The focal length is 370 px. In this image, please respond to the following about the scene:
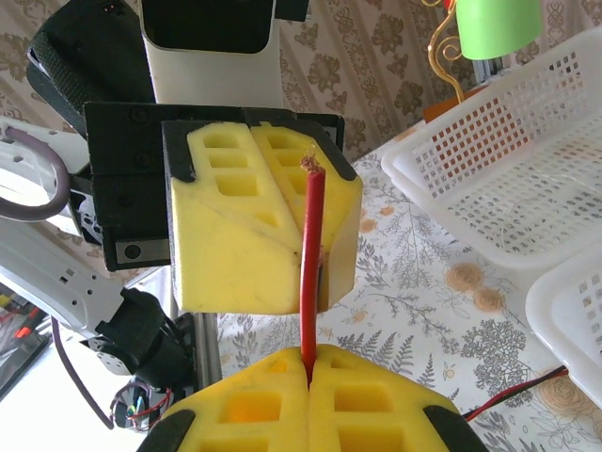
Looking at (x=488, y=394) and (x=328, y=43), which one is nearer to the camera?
(x=488, y=394)

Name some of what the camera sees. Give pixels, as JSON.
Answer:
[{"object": "thin red cable", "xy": [308, 245]}]

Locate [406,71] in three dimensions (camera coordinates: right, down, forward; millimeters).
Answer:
(208, -312, 739)

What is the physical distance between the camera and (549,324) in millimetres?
241

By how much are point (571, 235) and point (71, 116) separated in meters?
0.460

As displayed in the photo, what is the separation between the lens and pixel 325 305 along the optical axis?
8.2 cm

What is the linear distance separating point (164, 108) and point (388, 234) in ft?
1.444

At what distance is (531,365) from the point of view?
0.321 meters

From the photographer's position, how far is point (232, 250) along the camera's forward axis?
0.261ft

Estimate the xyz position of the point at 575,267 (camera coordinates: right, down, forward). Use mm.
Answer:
(194, 30, 259)

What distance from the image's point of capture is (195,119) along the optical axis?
0.128m

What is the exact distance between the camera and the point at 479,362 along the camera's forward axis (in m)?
0.344

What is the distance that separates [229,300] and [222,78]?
8.7cm

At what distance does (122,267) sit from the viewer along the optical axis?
5.63 inches

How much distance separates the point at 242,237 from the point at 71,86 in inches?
6.23

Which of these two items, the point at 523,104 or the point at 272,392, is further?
the point at 523,104

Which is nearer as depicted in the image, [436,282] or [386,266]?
[436,282]

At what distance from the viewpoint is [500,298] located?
379 millimetres
